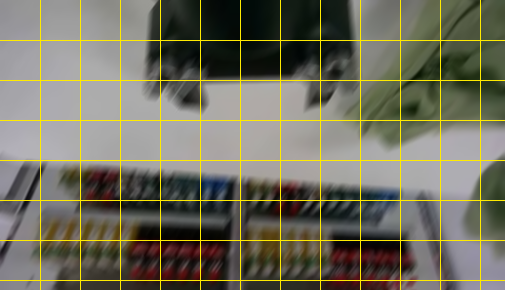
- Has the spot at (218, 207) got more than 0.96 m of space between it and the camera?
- Yes
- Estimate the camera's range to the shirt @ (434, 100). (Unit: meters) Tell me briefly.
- The distance between the lens and the shirt @ (434, 100) is 0.30 m.
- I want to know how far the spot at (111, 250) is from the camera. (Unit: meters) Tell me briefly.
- Seen from the camera, the spot at (111, 250) lies at a depth of 1.19 m.
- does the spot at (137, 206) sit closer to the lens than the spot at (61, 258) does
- No
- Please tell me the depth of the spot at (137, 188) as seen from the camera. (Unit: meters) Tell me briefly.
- Looking through the camera, the spot at (137, 188) is about 1.32 m away.
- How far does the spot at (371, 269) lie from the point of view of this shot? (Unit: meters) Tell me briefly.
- The distance between the lens and the spot at (371, 269) is 1.28 m.
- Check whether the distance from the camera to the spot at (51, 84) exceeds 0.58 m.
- No
